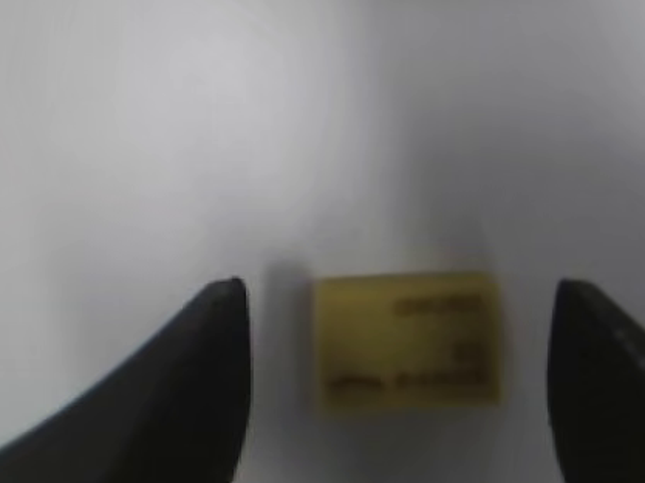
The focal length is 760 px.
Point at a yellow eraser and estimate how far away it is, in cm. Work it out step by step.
Position in the image: (402, 341)
Edge pixels: (316, 346), (499, 336)
Span in pixels = √((499 − 316)² + (346 − 336)²) = 183 px
Real span ≈ 3.3 cm
Depth = focal length × real span ÷ span in pixels = 760 × 3.3 ÷ 183 = 13.7 cm
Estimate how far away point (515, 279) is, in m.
0.146
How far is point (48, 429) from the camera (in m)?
0.077
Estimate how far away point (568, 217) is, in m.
0.146
